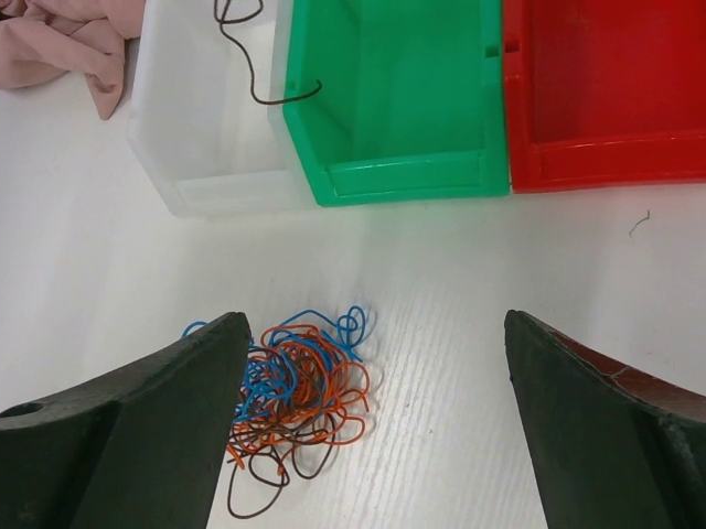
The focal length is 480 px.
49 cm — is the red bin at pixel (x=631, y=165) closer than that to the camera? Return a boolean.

true

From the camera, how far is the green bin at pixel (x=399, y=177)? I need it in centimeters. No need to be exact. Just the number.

28

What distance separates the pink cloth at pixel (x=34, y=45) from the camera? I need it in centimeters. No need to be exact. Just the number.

43

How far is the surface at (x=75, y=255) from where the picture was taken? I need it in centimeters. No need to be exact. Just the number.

44

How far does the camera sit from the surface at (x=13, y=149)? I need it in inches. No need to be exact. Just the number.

20

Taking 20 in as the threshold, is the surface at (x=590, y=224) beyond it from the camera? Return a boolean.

false

